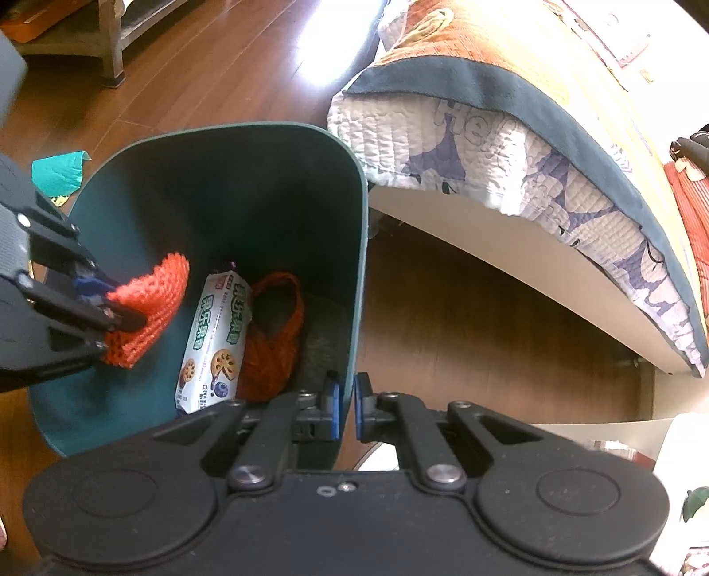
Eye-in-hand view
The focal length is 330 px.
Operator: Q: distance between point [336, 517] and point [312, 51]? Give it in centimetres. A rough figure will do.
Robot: 103 centimetres
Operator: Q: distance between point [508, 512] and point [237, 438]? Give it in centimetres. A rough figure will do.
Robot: 7 centimetres
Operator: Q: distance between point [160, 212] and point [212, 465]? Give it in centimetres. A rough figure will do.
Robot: 18 centimetres
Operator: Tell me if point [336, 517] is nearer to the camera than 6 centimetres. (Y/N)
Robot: Y
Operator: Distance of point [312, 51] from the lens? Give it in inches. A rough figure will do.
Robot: 29 inches
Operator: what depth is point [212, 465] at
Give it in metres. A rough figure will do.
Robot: 0.06 metres
